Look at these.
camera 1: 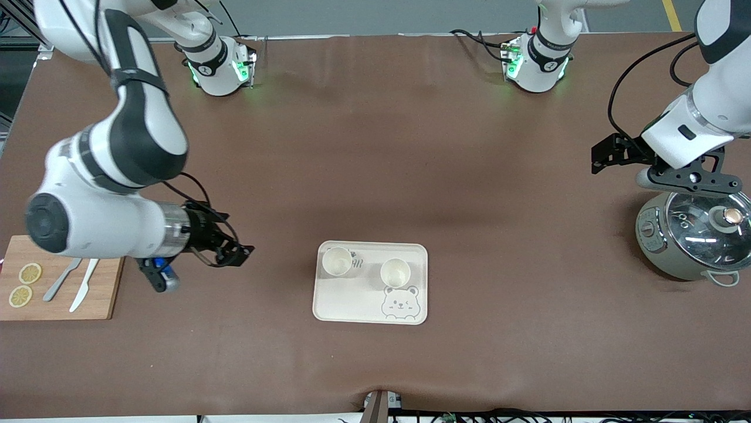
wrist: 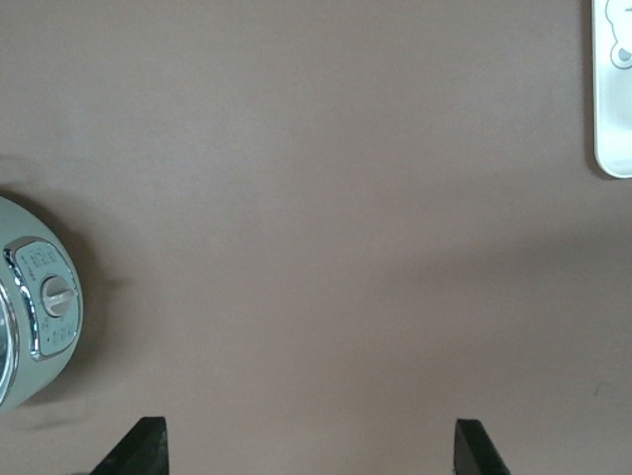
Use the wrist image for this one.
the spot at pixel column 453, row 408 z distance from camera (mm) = 581
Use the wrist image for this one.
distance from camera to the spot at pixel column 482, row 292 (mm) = 560
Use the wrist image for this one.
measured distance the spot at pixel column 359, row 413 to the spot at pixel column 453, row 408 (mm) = 116
